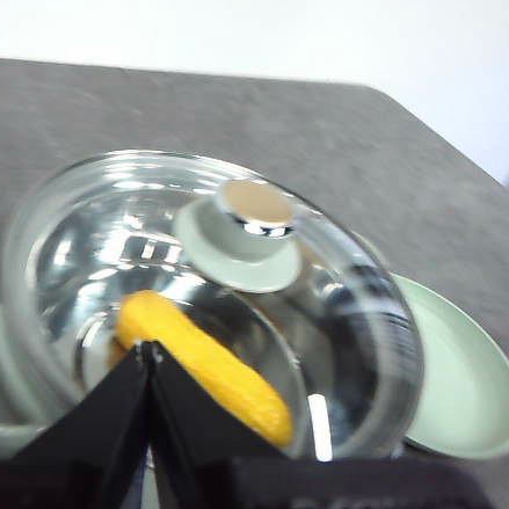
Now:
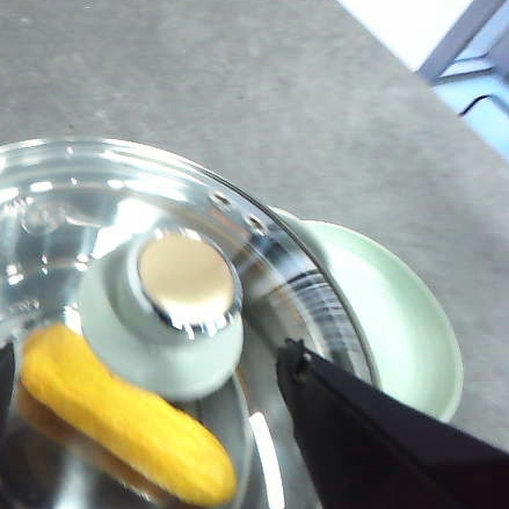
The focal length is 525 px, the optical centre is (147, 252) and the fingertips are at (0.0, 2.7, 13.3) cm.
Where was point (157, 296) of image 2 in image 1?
[236, 212]
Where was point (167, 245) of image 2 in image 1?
[246, 187]
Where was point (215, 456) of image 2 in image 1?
[272, 401]
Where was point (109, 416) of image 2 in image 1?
[185, 355]
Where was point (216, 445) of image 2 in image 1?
[274, 395]
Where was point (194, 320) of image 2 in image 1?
[262, 225]
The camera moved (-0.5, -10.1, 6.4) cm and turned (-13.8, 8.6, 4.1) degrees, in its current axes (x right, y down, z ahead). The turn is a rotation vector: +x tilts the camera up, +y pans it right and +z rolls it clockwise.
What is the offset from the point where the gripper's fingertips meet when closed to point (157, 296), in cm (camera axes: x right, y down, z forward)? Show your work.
Same point in image 1: (236, 212)
Lens distortion: small
With the camera's turn undone = (236, 212) rotated by (13.8, -8.6, -4.1) degrees = (151, 77)
Shift in y = 77 - 296 = -219 px
Pixels from centre = 77 - 252 = -175 px
Depth = (focal length * move down - pixels from centre * move ahead) / shift = (525 * (-10.1) - (-175) * 6.4) / (-219) = (-5302.5 - (-1120)) / (-219) = -4182.5 / (-219) = 19.1 cm
Right of the camera = (x - centre x) * depth / focal length = (157 - 147) * 19.1 / 525 = 0.4 cm
Down from the camera = (y - centre y) * depth / focal length = (296 - 252) * 19.1 / 525 = 1.6 cm
Offset = (right, down, depth) - fingertips = (0.4, 1.6, 19.1) - (0.0, 2.7, 13.3) = (0.4, -1.1, 5.8) cm
If I closed now, would that point be between the fingertips? no
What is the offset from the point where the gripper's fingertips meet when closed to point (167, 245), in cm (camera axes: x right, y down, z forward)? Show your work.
Same point in image 1: (246, 187)
Lens distortion: small
With the camera's turn undone = (246, 187) rotated by (13.8, -8.6, -4.1) degrees = (160, 50)
Shift in y = 50 - 245 = -195 px
Pixels from centre = 50 - 252 = -202 px
Depth = (focal length * move down - pixels from centre * move ahead) / shift = (525 * (-10.1) - (-202) * 6.4) / (-195) = (-5302.5 - (-1292.8)) / (-195) = -4009.7 / (-195) = 20.6 cm
Right of the camera = (x - centre x) * depth / focal length = (167 - 147) * 20.6 / 525 = 0.8 cm
Down from the camera = (y - centre y) * depth / focal length = (245 - 252) * 20.6 / 525 = -0.3 cm
Offset = (right, down, depth) - fingertips = (0.8, -0.3, 20.6) - (0.0, 2.7, 13.3) = (0.8, -3.0, 7.3) cm
If I closed now, would that point be between the fingertips? no
